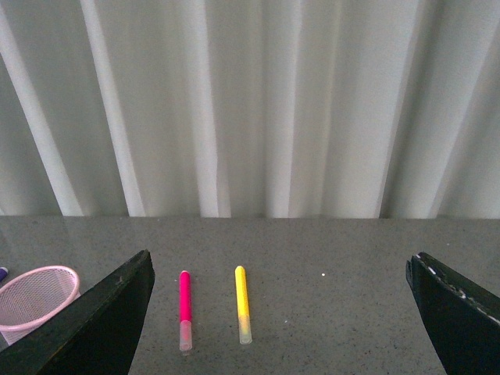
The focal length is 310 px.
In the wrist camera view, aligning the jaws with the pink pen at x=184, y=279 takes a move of eleven centimetres to the left and twenty-nine centimetres down.
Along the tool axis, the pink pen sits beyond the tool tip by twenty-seven centimetres.
